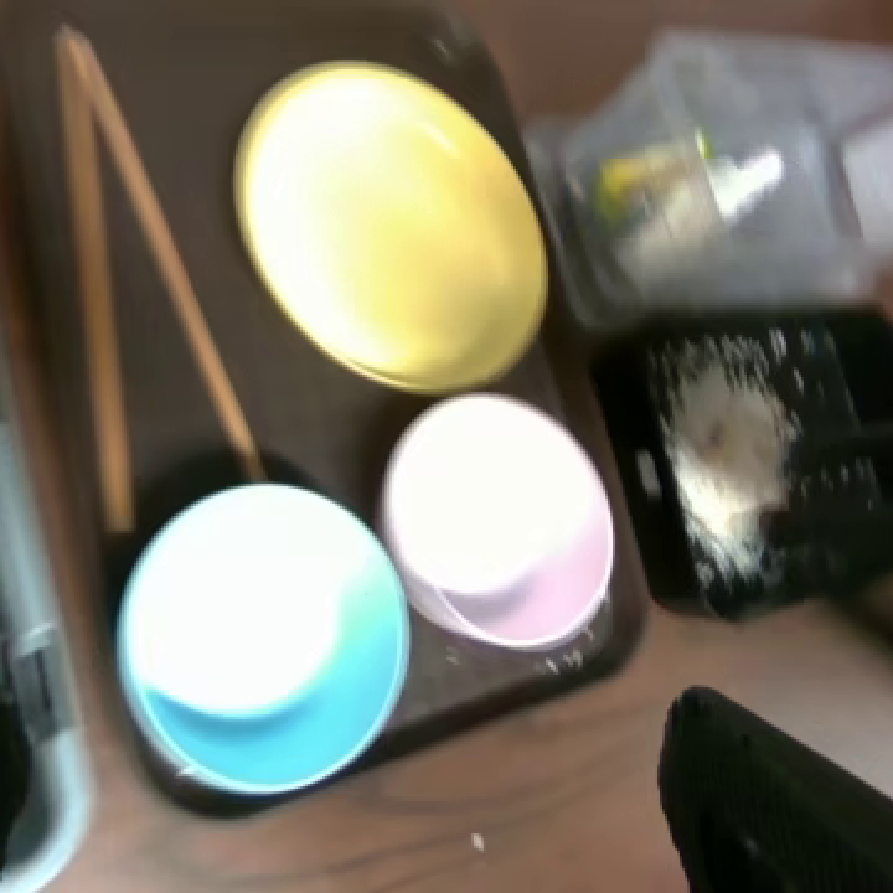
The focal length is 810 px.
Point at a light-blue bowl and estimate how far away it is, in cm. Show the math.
Position in the image: (259, 740)
Edge pixels: (262, 484), (262, 792)
Size in the image = 792 - 484 = 308 px
Physical size ~ 12.0 cm
Distance = focal length * physical size / size in the image = 810 * 12.0 / 308 = 31.6 cm
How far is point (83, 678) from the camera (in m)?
0.33
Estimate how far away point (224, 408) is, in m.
0.38
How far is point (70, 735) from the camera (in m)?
0.24
